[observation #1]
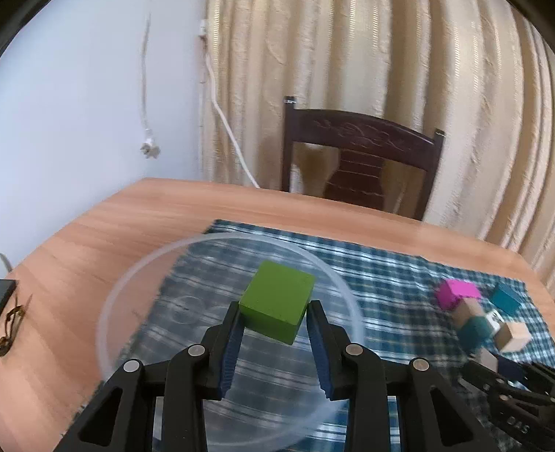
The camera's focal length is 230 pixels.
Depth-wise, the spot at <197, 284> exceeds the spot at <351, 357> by 158 mm.
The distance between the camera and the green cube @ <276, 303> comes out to 103 mm.
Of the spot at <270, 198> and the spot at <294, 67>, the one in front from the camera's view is the spot at <270, 198>.
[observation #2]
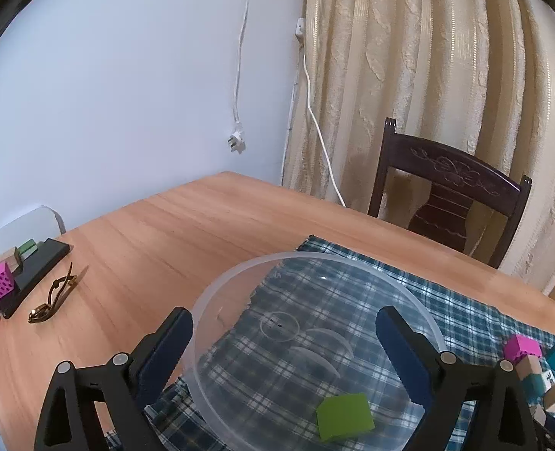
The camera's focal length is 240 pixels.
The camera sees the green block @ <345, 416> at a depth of 105 mm.
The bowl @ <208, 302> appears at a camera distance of 180 mm.
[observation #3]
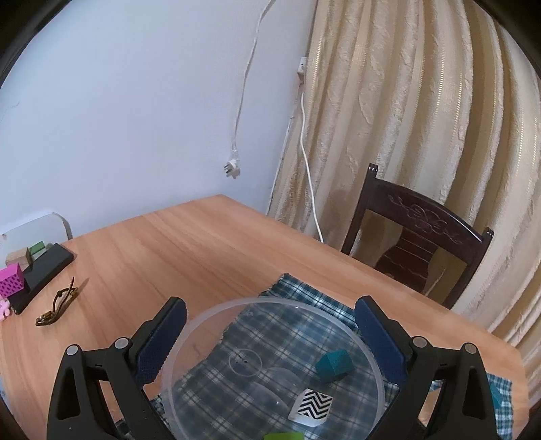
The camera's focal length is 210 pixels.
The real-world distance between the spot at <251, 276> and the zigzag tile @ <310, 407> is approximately 222 mm.
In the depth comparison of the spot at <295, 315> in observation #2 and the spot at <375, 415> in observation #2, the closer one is the spot at <375, 415> in observation #2.
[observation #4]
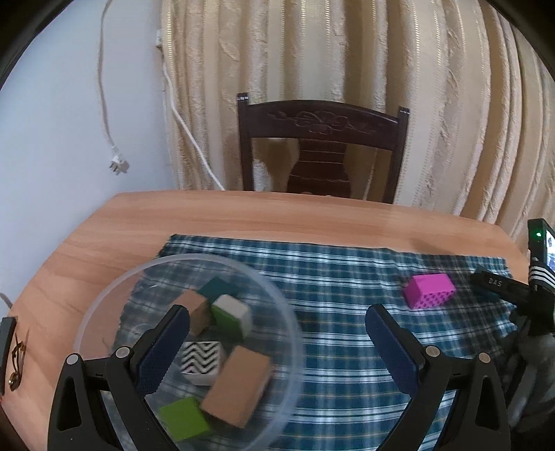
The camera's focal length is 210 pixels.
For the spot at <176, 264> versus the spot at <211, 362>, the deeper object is the spot at <176, 264>.
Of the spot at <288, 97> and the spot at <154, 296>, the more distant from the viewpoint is the spot at <288, 97>.
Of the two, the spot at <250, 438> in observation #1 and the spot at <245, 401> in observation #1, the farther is the spot at <245, 401> in observation #1.
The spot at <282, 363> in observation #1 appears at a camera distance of 156 mm.
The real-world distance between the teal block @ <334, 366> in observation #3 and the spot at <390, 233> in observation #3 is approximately 524 mm.
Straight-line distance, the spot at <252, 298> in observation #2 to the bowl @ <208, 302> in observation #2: 59 mm.
